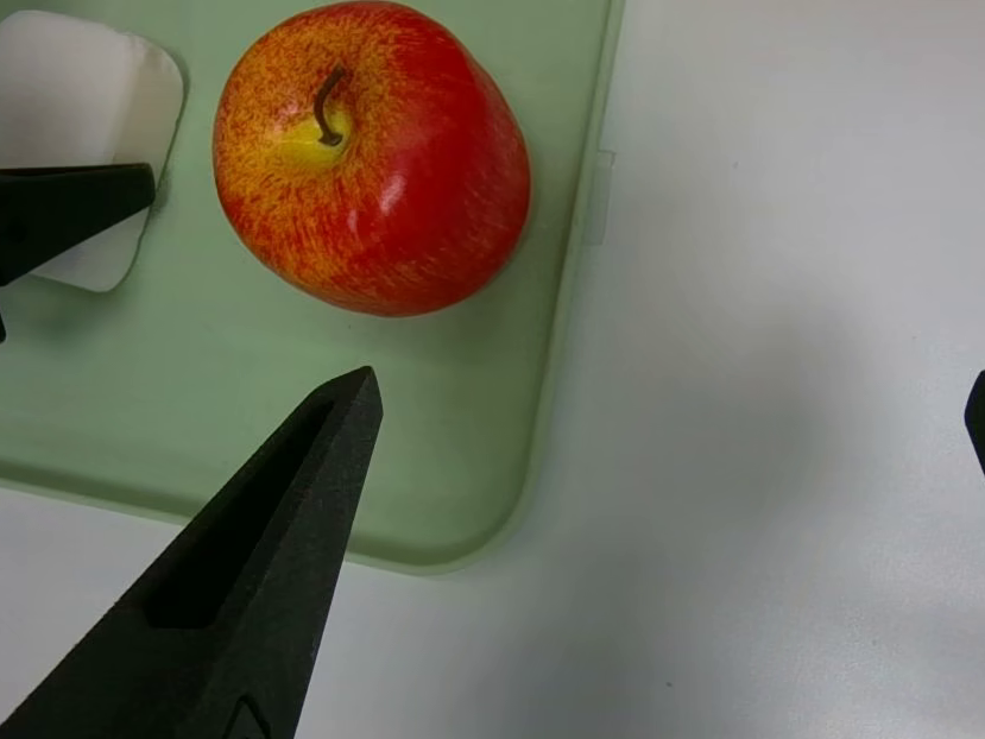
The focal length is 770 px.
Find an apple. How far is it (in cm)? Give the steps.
Location: (373, 158)
Endpoints: (244, 243), (494, 84)
Size in pixels = √((494 − 244)² + (243 − 84)²) = 296 px
Actual size ≈ 7.5 cm
Distance = focal length × actual size / size in pixels = 770 × 7.5 / 296 = 19.5 cm
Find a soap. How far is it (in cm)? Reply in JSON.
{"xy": [68, 86], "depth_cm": 25.1}
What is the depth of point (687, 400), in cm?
23.3
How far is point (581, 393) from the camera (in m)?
0.240
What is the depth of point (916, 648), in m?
0.215
